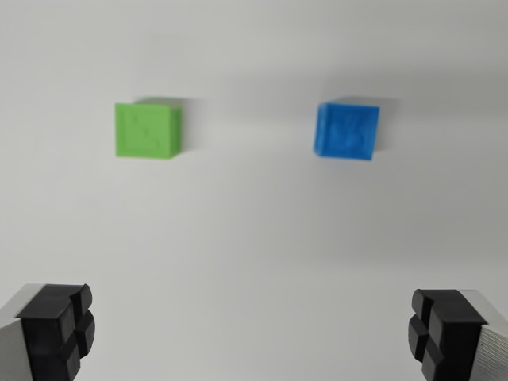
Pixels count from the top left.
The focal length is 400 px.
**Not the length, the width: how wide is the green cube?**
7.0 centimetres

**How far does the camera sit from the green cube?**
40.9 centimetres

